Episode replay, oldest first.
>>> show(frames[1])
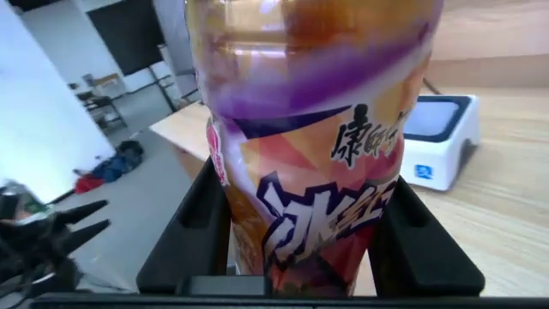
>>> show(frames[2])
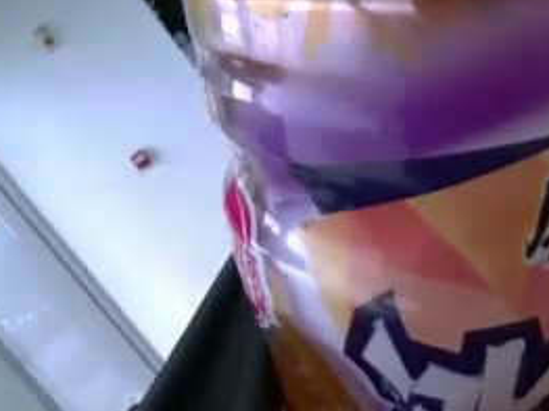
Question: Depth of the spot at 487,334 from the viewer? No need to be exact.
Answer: 0.07 m

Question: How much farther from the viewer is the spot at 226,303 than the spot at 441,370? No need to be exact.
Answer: 0.03 m

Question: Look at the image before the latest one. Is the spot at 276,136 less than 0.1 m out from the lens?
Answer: yes

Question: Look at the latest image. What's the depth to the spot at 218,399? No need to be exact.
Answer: 0.09 m

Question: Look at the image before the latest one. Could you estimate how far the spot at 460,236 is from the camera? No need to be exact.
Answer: 0.28 m

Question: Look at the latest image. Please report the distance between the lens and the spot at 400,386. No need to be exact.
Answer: 0.07 m

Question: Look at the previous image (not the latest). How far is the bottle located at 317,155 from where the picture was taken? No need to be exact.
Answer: 0.07 m

